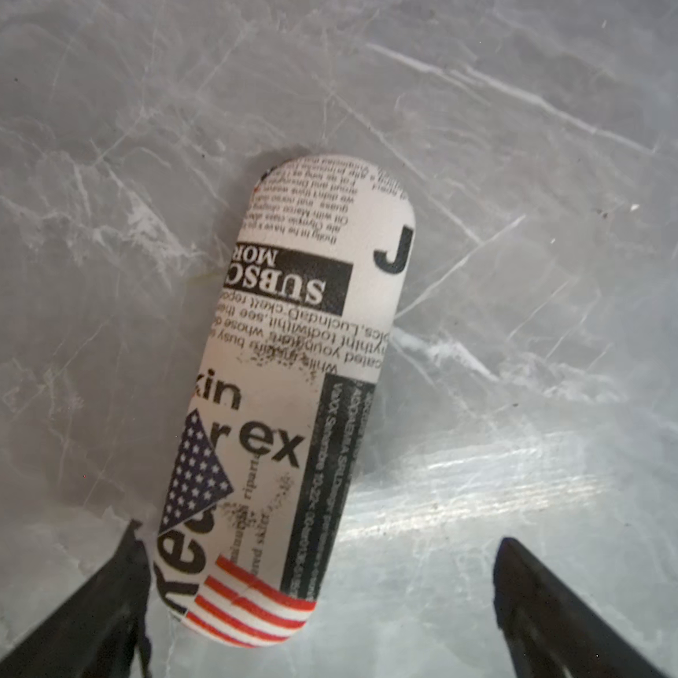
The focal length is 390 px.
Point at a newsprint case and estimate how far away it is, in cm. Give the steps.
Pixel: (293, 391)
Edge pixels: (197, 375), (366, 421)
Size in pixels = sqrt((366 - 197)**2 + (421 - 375)**2) = 175 px
Physical size ~ 5.6 cm
Distance = focal length * physical size / size in pixels = 390 * 5.6 / 175 = 12.5 cm
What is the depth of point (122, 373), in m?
0.155
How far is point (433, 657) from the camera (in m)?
0.161
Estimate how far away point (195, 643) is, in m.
0.158
